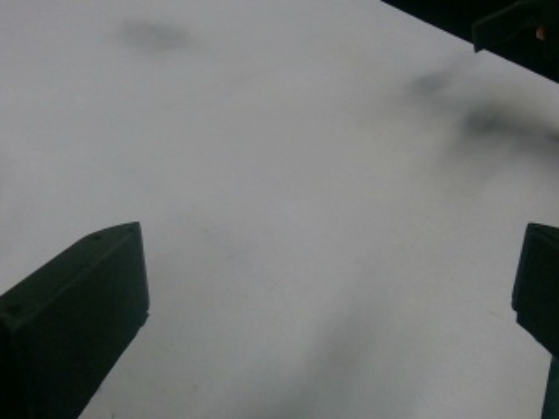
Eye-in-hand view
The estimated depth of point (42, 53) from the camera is 0.261 metres.
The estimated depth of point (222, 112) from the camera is 0.262 metres.
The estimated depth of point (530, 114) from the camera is 0.386 metres.
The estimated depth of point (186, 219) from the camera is 0.192 metres.
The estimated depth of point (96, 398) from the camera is 0.130 metres.
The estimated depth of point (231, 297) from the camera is 0.167 metres.
